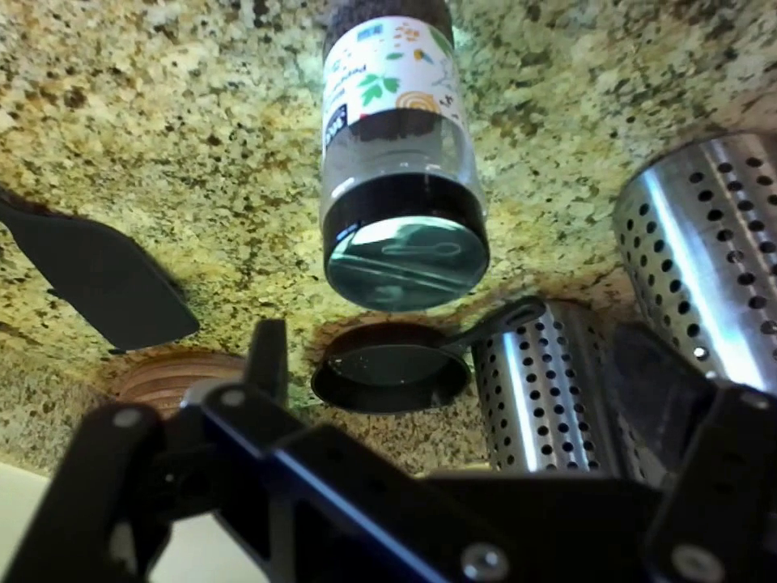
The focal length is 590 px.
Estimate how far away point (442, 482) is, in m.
0.094
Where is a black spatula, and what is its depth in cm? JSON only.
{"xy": [107, 278], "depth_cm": 47.5}
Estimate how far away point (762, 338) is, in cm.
30.5
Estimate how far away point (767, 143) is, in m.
0.364
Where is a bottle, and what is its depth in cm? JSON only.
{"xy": [402, 197], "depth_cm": 21.4}
